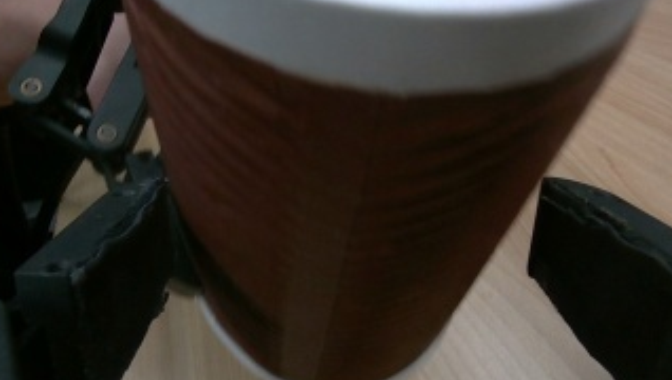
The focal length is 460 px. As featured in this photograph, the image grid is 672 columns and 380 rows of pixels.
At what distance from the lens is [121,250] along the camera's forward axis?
0.071 meters

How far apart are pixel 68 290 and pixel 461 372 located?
17.9cm

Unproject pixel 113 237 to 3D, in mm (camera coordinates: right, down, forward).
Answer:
(-35, 7, 70)

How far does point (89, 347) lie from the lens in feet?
0.210

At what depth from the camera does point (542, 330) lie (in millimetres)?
209

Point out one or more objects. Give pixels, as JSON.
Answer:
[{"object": "cup", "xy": [353, 186]}]

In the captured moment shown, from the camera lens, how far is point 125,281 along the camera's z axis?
7.2 cm

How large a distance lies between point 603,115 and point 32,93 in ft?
1.044

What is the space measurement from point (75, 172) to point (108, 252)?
1.164ft

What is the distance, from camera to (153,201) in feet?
0.265

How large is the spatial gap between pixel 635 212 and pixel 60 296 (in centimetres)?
9.1

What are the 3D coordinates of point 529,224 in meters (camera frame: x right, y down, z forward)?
(0.104, 0.019, 0.253)

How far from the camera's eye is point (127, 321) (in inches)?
2.90

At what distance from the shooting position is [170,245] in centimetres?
8.6

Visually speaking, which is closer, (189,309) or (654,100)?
(189,309)

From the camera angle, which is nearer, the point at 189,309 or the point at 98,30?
the point at 98,30

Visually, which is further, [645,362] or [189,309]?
[189,309]

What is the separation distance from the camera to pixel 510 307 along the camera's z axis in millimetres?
220
